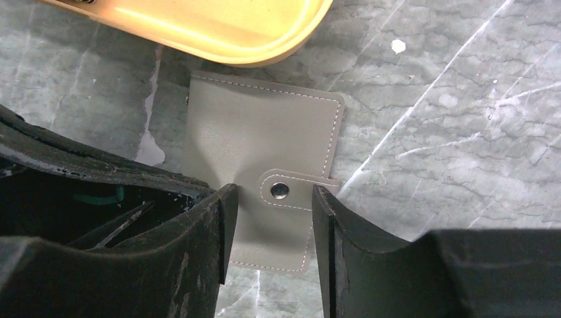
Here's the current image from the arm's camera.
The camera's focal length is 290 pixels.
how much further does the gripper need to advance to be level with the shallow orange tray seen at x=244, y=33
0.056 m

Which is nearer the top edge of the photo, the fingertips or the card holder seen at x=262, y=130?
the card holder seen at x=262, y=130

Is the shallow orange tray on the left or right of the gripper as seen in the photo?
left

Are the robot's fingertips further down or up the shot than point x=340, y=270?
up

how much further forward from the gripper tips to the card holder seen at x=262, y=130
0.025 m

